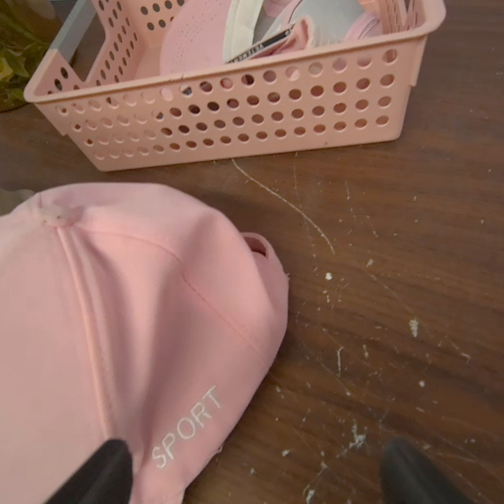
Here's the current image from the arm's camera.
The planar move that aligns the end effector with the pink perforated basket at (318, 98) is five centimetres right and seven centimetres up.
